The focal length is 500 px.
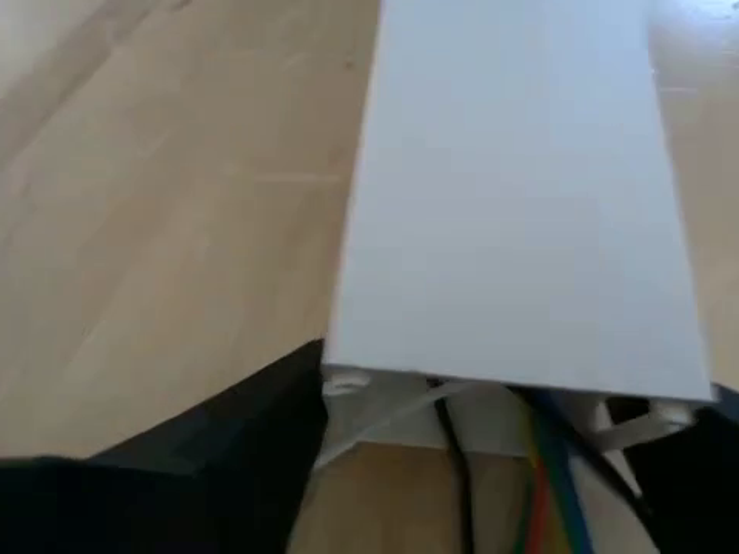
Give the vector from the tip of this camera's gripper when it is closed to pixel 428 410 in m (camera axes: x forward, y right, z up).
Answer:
(0.003, -0.005, -0.010)

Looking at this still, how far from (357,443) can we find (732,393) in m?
0.072

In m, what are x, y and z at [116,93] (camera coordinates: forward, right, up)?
(0.147, -0.072, 0.052)

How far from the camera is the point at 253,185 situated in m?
0.136

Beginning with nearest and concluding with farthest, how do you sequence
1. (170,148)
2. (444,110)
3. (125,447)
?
1. (125,447)
2. (444,110)
3. (170,148)

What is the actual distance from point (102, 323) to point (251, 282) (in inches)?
1.34

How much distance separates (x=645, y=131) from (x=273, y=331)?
0.088 meters

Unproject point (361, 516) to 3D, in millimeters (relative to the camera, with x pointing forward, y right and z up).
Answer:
(103, -2, -50)

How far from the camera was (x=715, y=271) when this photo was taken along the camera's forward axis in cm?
13.5

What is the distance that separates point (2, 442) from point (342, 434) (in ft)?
0.225

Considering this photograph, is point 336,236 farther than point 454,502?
Yes

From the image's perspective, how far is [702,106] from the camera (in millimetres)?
166

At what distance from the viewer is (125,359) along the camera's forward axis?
114mm

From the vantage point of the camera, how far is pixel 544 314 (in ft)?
0.234

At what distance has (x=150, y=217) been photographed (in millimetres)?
130

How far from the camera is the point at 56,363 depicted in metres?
0.113

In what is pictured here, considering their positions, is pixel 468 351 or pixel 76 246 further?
pixel 76 246

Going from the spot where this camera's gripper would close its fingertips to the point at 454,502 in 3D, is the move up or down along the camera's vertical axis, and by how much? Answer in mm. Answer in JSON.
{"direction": "down", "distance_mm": 28}

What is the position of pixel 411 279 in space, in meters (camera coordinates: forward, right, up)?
(0.074, 0.006, 0.000)

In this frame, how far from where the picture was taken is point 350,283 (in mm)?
73

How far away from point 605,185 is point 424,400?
59mm

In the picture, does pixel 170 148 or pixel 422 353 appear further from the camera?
pixel 170 148

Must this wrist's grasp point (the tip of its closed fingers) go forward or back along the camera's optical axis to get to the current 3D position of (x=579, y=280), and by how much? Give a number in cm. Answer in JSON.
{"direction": "back", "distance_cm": 3.4}

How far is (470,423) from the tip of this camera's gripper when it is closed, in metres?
0.014

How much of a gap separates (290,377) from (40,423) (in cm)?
6.0

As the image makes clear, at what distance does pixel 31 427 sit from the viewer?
107 millimetres

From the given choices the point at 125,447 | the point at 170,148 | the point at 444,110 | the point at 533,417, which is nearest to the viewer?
the point at 125,447
